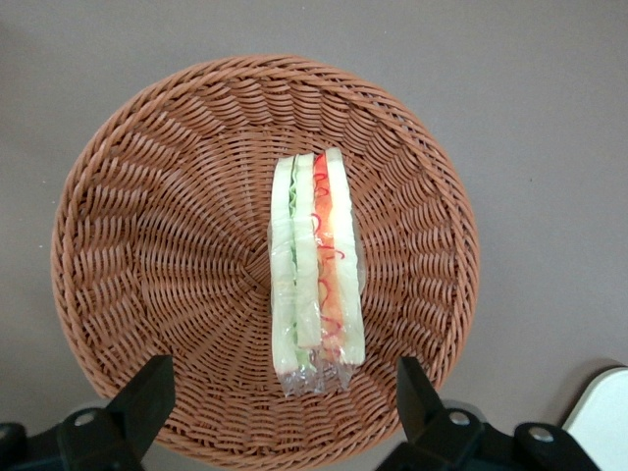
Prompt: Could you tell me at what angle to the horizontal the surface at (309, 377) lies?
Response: approx. 11°

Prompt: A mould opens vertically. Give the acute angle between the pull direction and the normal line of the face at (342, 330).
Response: approx. 30°

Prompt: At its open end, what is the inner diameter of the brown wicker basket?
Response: approx. 0.272 m

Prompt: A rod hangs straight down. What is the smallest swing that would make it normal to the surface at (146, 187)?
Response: approx. 58°

